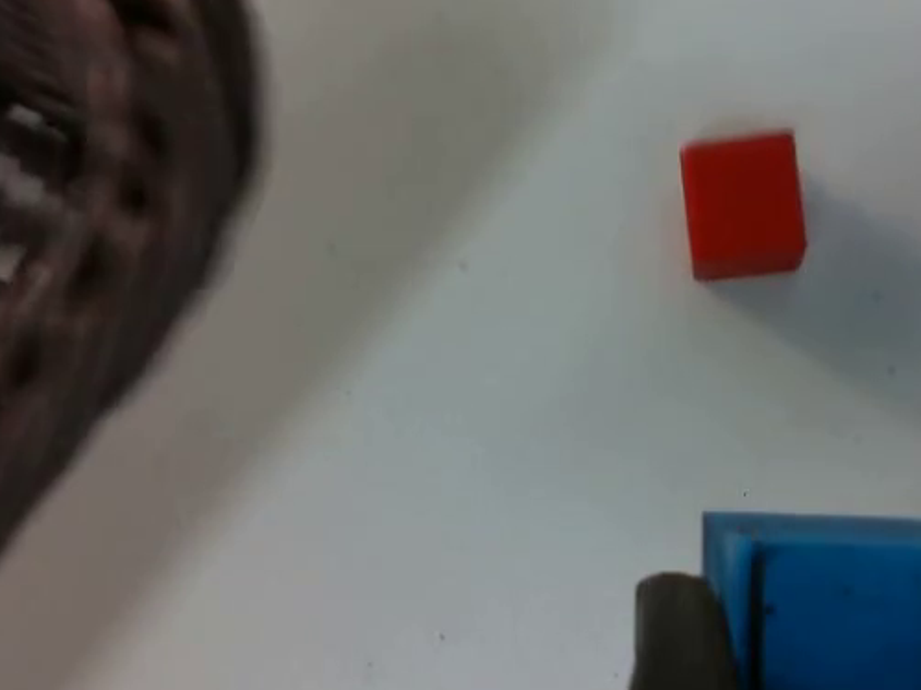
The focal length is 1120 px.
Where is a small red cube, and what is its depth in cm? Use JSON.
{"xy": [744, 213], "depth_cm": 27.8}
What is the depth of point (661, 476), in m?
0.302
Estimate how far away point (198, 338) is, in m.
0.323
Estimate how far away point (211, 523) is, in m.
0.315
